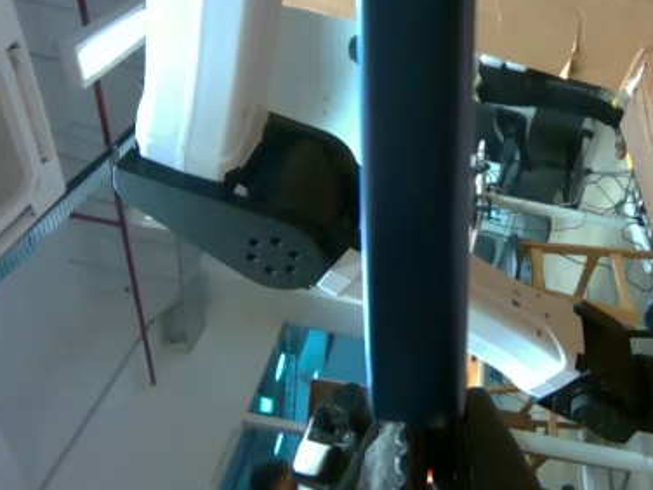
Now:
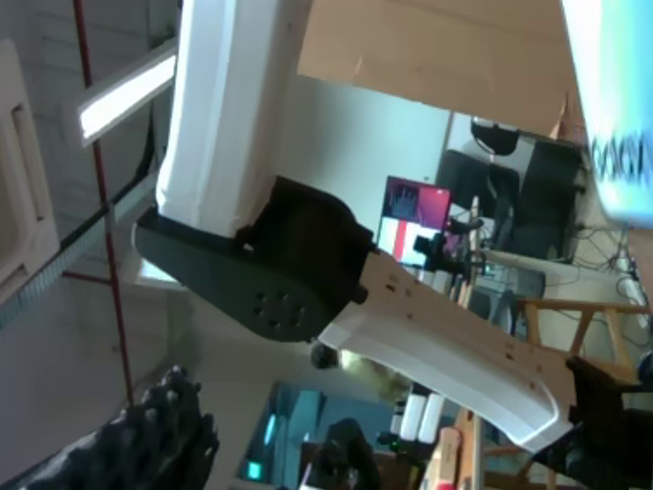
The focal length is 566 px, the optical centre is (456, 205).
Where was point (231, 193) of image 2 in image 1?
[217, 133]
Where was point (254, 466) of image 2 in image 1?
[266, 401]
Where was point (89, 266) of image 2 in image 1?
[97, 208]
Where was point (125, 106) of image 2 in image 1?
[125, 46]
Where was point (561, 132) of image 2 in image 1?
[572, 71]
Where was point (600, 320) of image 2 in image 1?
[605, 265]
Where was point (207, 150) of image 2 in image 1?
[191, 79]
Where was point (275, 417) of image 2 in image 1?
[285, 356]
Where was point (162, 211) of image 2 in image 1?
[144, 152]
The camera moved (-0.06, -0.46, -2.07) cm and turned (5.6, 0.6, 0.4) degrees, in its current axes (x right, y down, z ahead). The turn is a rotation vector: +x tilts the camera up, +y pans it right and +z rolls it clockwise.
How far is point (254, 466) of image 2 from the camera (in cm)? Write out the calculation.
In image 1: (266, 401)
Lens distortion: small
Corrected for the turn = (266, 401) rotated by (-5.6, -0.6, -0.4) degrees = (253, 468)
Disparity in y = 468 - 466 = 2 px, too small to triangulate
Depth by eye ≈ 446.2 cm
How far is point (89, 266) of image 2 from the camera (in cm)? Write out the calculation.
In image 1: (97, 208)
Lens distortion: small
Corrected for the turn = (97, 208) rotated by (-5.6, -0.6, -0.4) degrees = (87, 266)
Disparity in x = 87 - 89 = -2 px, too small to triangulate
Depth by eye ≈ 371.6 cm
